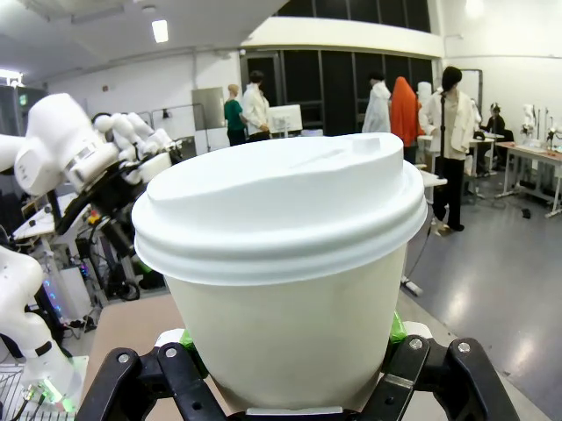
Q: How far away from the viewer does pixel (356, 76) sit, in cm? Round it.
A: 650 centimetres
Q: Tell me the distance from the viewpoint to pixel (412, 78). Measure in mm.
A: 6793 millimetres
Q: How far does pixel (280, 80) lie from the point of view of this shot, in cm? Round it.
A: 621 centimetres
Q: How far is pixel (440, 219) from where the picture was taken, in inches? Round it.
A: 130 inches
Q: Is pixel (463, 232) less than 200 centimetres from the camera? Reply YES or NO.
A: NO
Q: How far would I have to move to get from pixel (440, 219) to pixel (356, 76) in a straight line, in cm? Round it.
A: 449 centimetres
